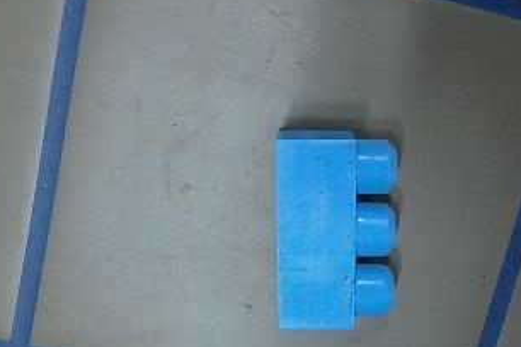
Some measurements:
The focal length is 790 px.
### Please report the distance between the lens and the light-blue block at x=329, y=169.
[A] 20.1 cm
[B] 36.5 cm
B

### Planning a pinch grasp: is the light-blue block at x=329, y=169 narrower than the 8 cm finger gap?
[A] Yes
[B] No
A

